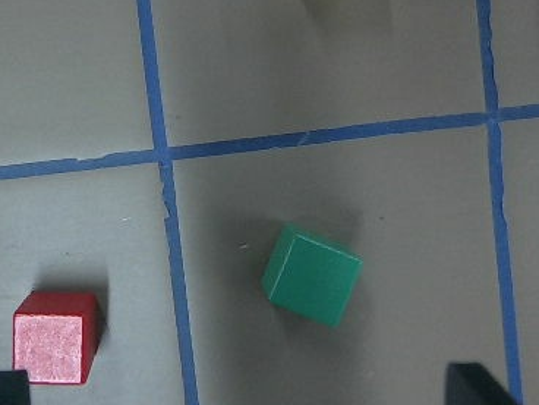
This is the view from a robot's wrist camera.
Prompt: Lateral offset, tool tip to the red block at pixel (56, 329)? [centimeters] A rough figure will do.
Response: Left by 10 cm.

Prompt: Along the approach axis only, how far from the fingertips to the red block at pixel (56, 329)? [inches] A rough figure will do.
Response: About 11 in.

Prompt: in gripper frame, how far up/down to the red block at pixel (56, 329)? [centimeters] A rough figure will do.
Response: Down by 10 cm.

